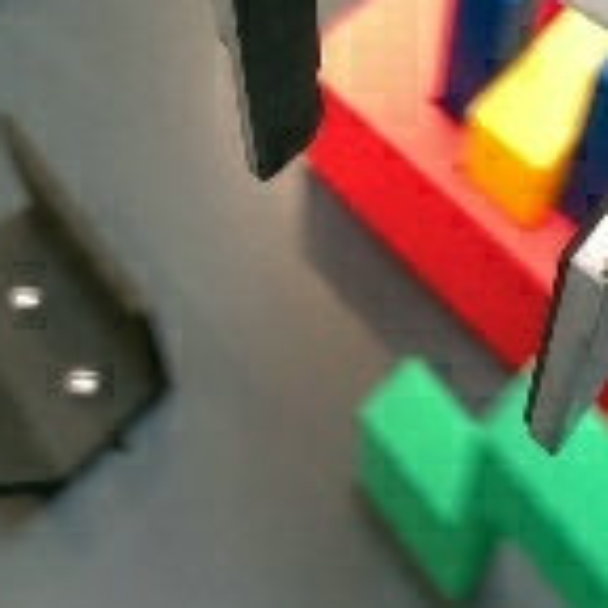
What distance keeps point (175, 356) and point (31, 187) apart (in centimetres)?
9.2

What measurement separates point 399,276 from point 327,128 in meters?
0.067

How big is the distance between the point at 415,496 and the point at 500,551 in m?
0.054

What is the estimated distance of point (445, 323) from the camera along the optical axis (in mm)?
327

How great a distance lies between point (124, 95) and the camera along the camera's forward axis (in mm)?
415

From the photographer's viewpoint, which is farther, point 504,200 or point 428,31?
point 428,31

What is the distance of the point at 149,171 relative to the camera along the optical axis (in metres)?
0.385

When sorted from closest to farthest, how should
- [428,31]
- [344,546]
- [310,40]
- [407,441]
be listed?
[310,40]
[407,441]
[344,546]
[428,31]

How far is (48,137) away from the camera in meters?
0.401

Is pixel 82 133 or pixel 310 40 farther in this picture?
pixel 82 133

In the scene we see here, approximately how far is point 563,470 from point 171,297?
21.9 centimetres

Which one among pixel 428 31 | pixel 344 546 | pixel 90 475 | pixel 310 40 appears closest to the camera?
pixel 310 40

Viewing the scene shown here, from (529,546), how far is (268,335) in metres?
0.168

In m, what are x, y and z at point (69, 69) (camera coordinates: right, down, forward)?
(-0.141, -0.105, 0.428)

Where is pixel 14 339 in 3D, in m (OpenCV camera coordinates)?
(-0.137, 0.014, 0.329)

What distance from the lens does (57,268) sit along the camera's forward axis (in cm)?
34.9

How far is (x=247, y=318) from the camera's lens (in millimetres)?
335

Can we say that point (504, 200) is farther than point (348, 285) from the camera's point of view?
No

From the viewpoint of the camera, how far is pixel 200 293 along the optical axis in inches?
13.50

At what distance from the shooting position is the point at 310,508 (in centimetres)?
28.5

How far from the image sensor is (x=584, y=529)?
17.1 centimetres

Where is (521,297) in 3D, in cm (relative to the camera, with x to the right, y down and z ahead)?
(9.6, -0.2, 28.3)

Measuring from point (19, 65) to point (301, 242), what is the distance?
0.205 metres
